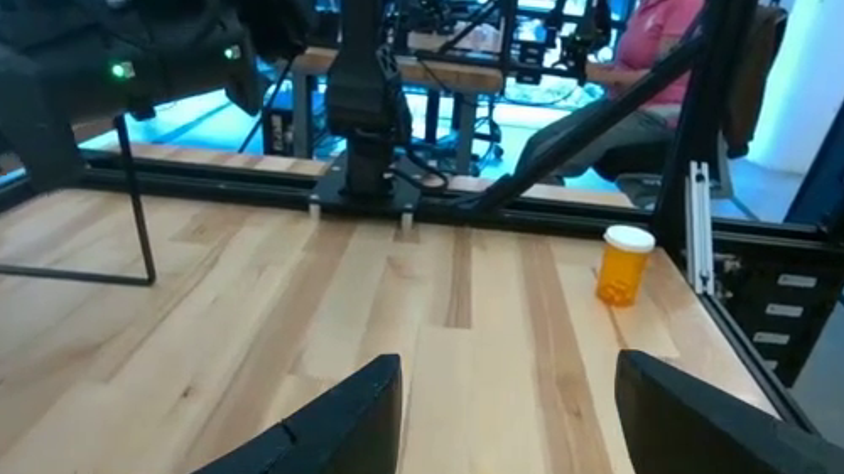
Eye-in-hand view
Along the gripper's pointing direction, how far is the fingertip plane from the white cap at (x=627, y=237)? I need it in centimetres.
about 40.0 centimetres

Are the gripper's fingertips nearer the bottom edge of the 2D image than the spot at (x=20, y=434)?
no

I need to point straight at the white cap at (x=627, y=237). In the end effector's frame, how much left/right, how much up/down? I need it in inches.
right by 5.8 inches, then down by 3.2 inches

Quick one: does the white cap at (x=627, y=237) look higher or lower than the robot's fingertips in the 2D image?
higher

